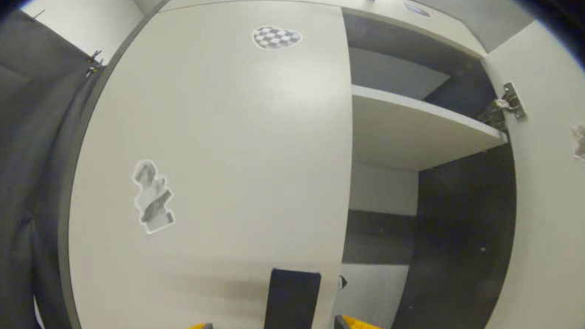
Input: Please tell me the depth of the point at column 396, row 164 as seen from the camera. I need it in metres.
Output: 0.494m
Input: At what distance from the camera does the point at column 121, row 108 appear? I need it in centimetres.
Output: 19.1cm
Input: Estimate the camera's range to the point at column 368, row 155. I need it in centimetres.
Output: 45.8cm
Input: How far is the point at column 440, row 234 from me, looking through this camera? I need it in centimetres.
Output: 37.8cm
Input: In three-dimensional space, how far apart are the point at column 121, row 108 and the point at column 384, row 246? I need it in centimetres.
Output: 54.3cm
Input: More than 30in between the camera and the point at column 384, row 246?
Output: No
